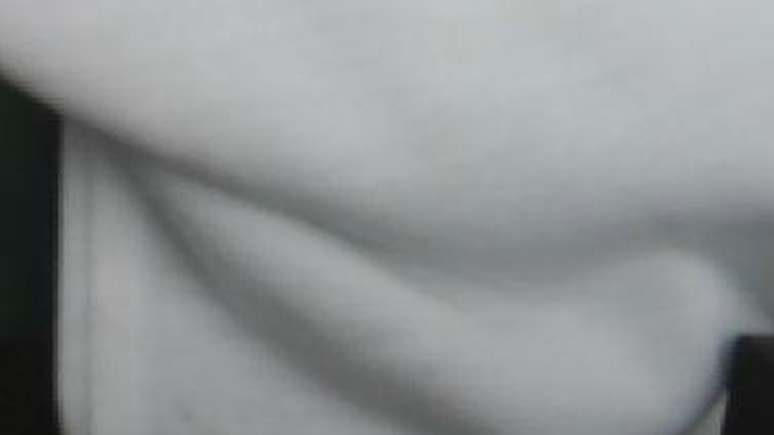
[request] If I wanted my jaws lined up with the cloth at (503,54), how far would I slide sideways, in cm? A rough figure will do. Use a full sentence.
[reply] Seen from the wrist camera, the cloth at (503,54) is offset from the fingertips by 1 centimeter right.
